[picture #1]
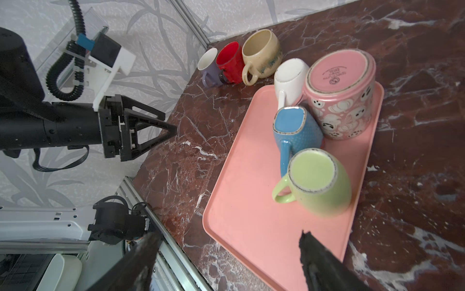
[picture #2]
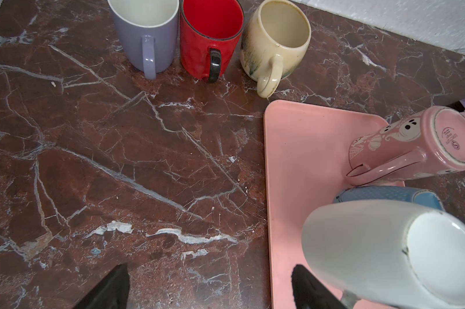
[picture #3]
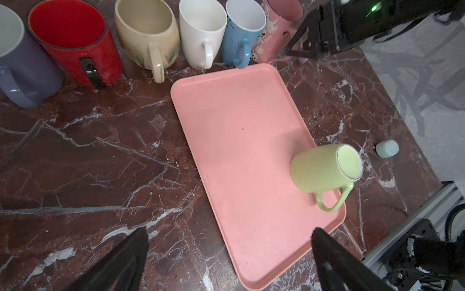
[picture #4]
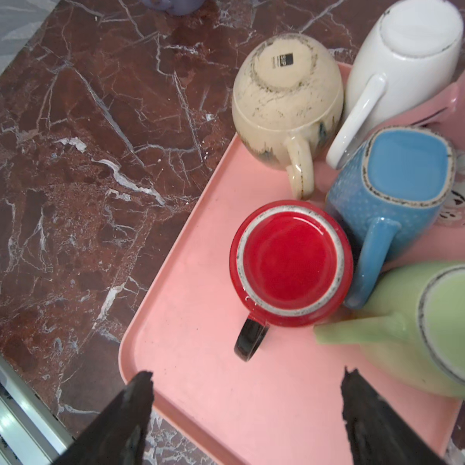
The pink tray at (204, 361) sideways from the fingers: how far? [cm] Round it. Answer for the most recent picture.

3cm to the left

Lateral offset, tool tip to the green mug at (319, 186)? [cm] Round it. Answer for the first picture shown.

11cm to the right

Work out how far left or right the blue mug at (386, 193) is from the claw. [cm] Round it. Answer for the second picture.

23cm to the right

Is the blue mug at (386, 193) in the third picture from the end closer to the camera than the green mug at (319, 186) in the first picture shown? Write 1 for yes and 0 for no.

0

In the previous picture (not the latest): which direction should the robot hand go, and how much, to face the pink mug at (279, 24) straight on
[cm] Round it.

10cm to the right / 14cm up

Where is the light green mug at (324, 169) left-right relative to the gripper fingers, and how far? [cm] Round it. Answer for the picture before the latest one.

16cm to the right

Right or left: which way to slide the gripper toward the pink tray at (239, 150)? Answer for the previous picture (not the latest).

right

